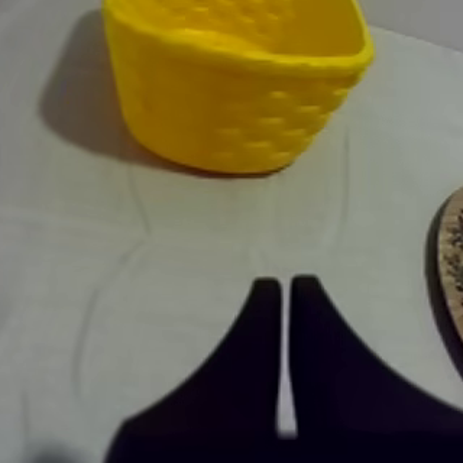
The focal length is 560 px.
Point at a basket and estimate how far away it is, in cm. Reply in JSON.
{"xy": [249, 77], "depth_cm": 33.4}
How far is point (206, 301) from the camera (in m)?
0.324
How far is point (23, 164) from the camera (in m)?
0.369
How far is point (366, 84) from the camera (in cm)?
59.6
